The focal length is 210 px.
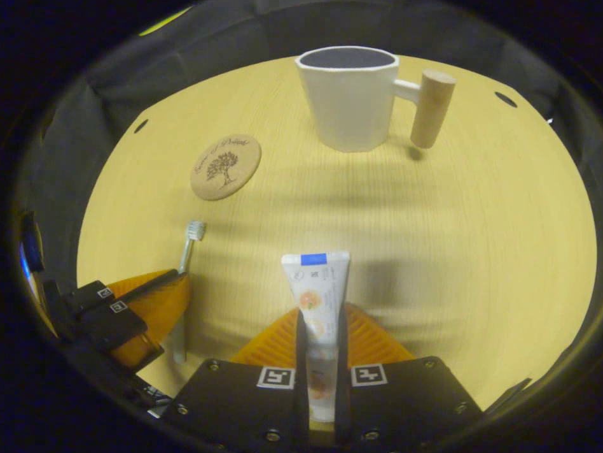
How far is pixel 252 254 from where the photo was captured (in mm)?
169

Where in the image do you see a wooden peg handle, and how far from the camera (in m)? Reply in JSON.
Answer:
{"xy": [431, 108], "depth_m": 0.097}

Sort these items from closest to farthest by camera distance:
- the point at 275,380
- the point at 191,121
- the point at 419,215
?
the point at 275,380 → the point at 419,215 → the point at 191,121

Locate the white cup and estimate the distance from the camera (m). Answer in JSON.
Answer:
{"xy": [348, 99], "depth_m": 0.119}

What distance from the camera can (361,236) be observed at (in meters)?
0.15

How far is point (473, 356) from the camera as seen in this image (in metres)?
0.10

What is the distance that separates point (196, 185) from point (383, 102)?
20.1 centimetres

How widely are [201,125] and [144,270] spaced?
0.795 ft

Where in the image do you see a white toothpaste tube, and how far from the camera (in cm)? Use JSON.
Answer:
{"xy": [316, 287], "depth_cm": 12.4}

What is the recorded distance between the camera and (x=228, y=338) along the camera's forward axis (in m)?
0.15

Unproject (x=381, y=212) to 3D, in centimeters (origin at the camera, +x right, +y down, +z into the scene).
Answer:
(6.3, -1.4, 15.7)

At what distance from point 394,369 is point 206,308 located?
165 millimetres

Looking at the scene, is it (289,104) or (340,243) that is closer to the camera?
(340,243)

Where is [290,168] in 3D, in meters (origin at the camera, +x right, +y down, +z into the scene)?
(-0.011, -0.062, 0.189)

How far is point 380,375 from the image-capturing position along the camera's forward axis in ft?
0.19

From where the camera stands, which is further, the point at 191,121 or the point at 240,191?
the point at 191,121

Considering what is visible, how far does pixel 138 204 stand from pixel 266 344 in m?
0.29

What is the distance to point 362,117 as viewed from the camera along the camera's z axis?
0.14m

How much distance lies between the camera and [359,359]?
7.5cm

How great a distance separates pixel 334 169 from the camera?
0.18m
